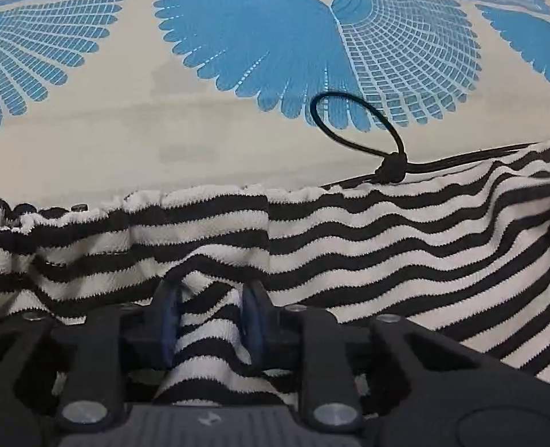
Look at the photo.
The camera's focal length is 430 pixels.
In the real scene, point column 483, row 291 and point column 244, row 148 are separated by 14.0 cm, point to point.
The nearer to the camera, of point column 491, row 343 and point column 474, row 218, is point column 491, row 343.
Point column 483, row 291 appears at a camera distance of 15.8 cm.
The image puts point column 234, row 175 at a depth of 21.5 cm.
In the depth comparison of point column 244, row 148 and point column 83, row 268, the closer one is point column 83, row 268.
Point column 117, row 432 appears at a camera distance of 5.6 cm.
